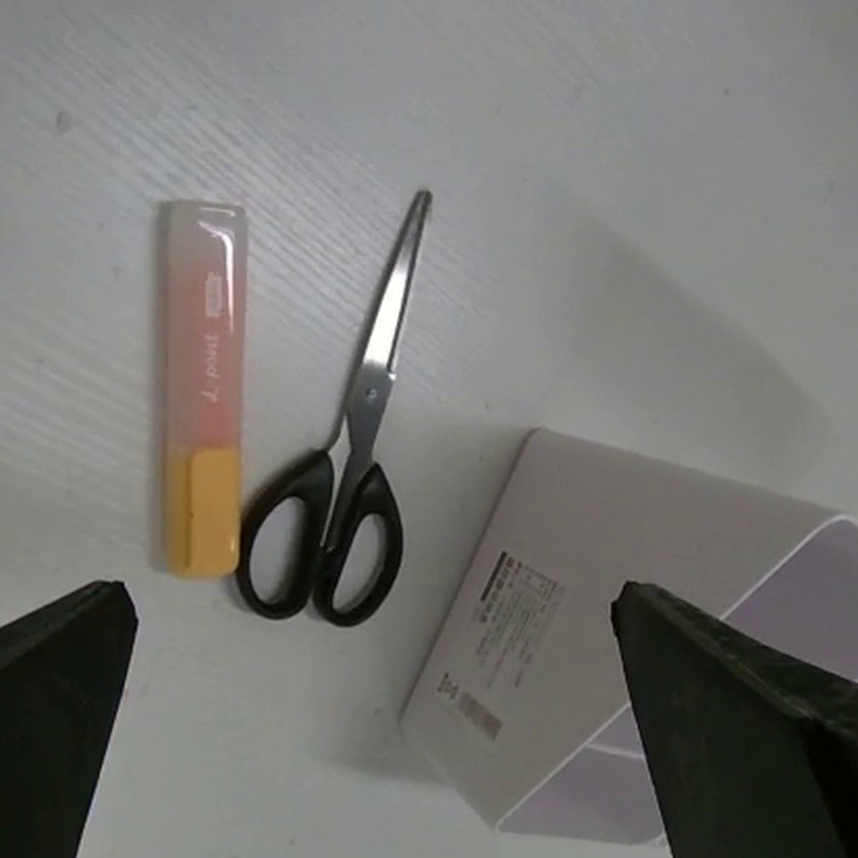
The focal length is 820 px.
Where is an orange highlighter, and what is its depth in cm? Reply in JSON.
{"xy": [206, 235], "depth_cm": 23.9}
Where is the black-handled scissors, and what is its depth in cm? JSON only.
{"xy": [331, 518], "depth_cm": 29.2}
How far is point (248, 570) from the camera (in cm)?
27.7
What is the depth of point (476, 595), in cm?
32.6
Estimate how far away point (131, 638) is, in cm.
15.2
